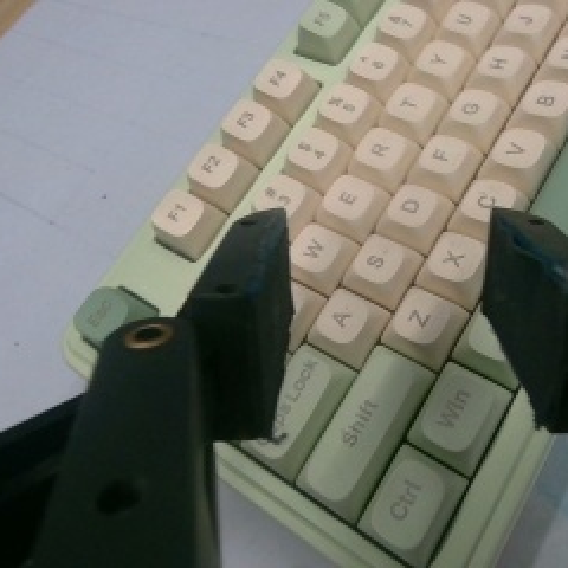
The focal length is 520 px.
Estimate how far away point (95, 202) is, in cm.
23.0
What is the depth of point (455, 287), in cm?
13.3
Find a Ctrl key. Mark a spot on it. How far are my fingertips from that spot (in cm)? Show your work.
Where the fingertips would meet: pixel (385, 262), depth ≈ 10.8 cm
Ctrl key: pixel (412, 505), depth ≈ 11.5 cm
Ahead = object depth - fingertip depth = 11.5 - 10.8 = 0.7 cm
Right of the fingertips ≈ 0.7 cm
Down from the fingertips ≈ 5.4 cm
Straight-line distance = √(ahead² + right² + down²) = √(0.7² + 0.7² + 5.4²) = 5.5 cm
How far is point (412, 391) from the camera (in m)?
0.126
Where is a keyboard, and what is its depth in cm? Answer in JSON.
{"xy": [429, 112], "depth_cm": 15.9}
